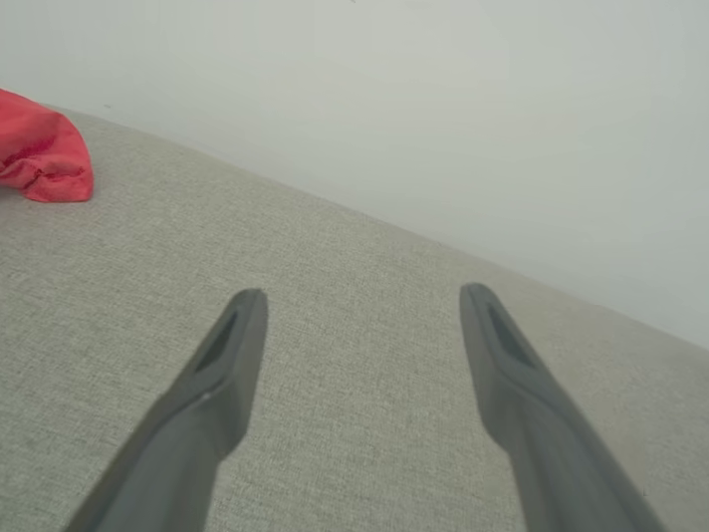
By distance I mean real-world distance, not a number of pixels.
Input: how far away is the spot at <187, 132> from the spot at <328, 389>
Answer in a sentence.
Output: The spot at <187, 132> lies at a distance from the spot at <328, 389> of about 50.7 cm.
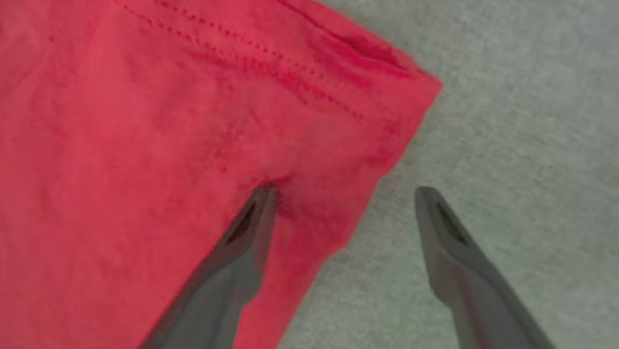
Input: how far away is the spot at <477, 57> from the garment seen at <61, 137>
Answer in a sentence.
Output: The spot at <477, 57> lies at a distance from the garment seen at <61, 137> of about 13.9 cm.
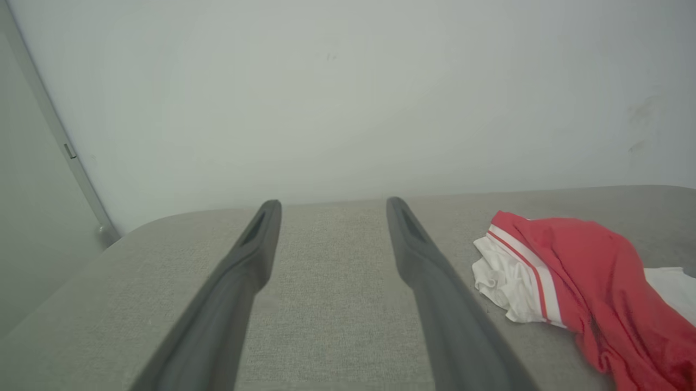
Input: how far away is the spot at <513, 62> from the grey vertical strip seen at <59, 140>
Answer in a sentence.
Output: The spot at <513, 62> lies at a distance from the grey vertical strip seen at <59, 140> of about 105.2 cm.
